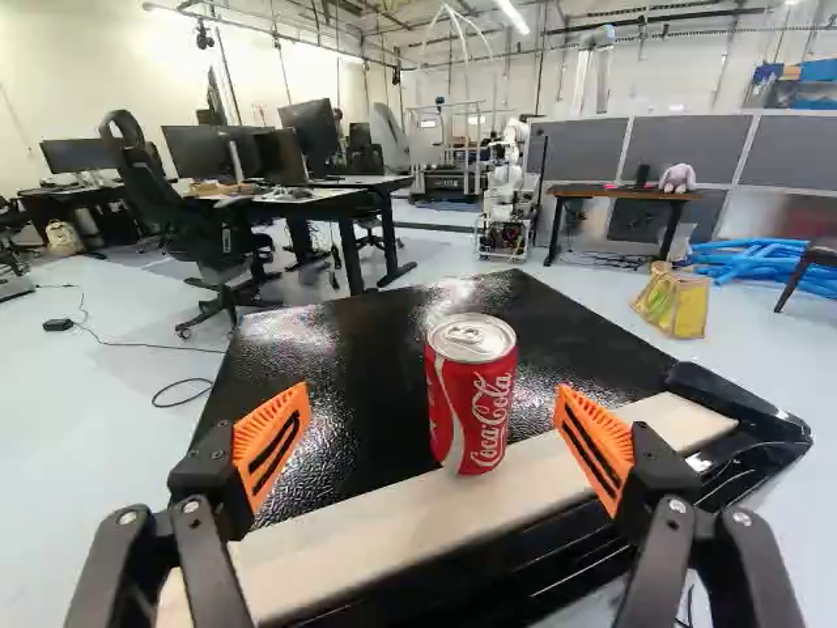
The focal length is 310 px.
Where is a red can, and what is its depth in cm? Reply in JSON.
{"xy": [472, 347], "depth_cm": 18.2}
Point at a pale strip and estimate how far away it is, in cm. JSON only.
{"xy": [304, 561], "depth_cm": 18.4}
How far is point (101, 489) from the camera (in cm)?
104.5
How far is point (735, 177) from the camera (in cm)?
252.5
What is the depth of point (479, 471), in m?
0.218
